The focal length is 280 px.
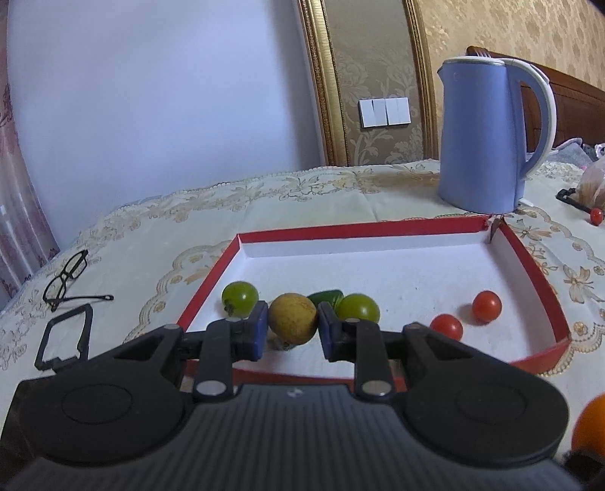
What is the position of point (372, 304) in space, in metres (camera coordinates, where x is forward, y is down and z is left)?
(0.207, 0.050, -0.059)

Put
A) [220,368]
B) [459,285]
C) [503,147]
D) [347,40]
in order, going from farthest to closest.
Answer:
[347,40] → [503,147] → [459,285] → [220,368]

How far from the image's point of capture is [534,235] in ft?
0.91

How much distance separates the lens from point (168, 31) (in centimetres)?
68.5

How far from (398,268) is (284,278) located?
4.84 inches

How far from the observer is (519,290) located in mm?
205

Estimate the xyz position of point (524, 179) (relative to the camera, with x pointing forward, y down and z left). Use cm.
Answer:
(31.1, -9.0, -34.3)

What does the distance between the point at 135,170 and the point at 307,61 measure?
0.70 meters

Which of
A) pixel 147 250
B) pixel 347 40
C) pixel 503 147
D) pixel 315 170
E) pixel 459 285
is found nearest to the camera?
pixel 459 285

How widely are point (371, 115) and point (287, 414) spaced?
0.90 meters

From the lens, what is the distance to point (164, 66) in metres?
0.74

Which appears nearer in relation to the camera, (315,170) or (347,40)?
(315,170)

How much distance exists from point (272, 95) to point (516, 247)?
0.84 meters

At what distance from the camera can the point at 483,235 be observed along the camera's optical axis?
280mm

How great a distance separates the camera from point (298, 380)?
16.0 cm

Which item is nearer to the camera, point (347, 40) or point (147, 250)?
point (147, 250)

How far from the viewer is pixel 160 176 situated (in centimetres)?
91.1

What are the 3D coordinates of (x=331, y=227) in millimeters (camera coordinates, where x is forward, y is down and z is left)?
(320, -14, -41)

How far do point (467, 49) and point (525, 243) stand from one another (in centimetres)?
96.2

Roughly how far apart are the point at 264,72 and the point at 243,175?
366 mm

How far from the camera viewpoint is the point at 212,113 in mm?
842

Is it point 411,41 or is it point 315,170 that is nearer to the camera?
point 315,170

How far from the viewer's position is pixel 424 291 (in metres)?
0.24
